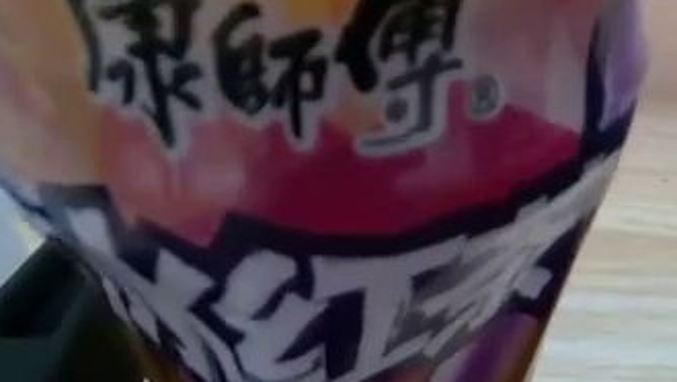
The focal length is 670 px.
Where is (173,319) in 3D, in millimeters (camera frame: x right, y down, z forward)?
(-13, 10, 55)

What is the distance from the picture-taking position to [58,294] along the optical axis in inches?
3.36

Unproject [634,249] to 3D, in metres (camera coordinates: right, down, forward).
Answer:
(0.102, 0.020, 0.220)

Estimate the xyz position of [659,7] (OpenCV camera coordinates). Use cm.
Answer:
(18.9, -10.8, 37.1)

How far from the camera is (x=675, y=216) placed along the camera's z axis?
0.23 metres

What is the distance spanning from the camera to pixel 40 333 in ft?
0.26

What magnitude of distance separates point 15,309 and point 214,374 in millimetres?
36

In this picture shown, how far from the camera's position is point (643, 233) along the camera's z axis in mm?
226

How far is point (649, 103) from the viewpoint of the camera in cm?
29.2

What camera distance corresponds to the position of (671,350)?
18.7 centimetres

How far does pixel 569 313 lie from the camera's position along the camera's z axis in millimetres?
201

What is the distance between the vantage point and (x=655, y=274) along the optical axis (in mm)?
211

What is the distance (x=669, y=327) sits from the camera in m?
0.19
